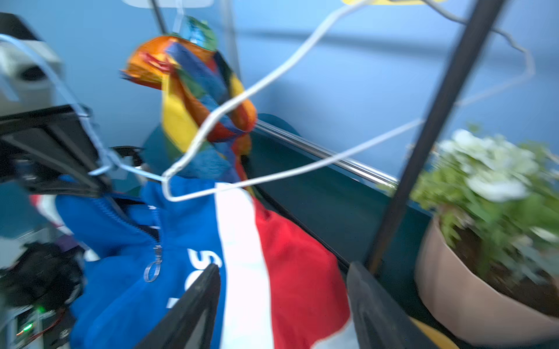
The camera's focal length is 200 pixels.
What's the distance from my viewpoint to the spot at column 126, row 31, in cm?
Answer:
Depth: 61.8 cm.
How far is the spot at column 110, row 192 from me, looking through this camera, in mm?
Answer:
It's about 219 mm away.
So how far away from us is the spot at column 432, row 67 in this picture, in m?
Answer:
Approximately 0.447 m.
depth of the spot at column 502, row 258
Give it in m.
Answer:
Roughly 0.306 m.
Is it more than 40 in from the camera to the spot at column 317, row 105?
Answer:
no
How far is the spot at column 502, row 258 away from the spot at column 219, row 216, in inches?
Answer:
Best guess: 17.0 in.
